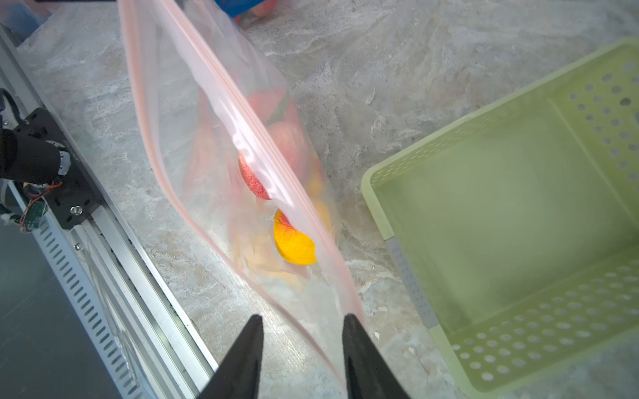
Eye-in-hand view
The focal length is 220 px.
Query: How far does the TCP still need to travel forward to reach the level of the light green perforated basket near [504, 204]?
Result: Roughly 19.2 cm.
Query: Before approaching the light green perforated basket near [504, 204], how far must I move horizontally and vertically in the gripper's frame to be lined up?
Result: 25.2 cm to the right, 4.4 cm down.
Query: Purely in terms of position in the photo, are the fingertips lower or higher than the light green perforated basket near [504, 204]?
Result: Lower.
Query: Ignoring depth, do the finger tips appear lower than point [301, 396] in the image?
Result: No.
